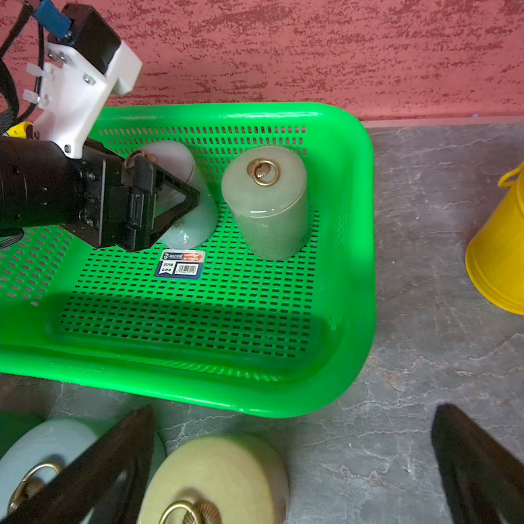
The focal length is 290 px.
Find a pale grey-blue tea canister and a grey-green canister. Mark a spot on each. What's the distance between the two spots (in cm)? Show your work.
Pale grey-blue tea canister: at (191, 225), depth ≈ 31.3 cm
Grey-green canister: at (266, 204), depth ≈ 25.3 cm
Gap in the image plane ≈ 8.4 cm
Depth gap = 31.3 − 25.3 = 6.0 cm
Straight-line distance = √(gap in the image plane² + depth gap²) = √(8.4² + 6.0²) = 10.3 cm
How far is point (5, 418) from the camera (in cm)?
24.9
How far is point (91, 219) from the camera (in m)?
0.22
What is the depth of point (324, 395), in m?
0.18
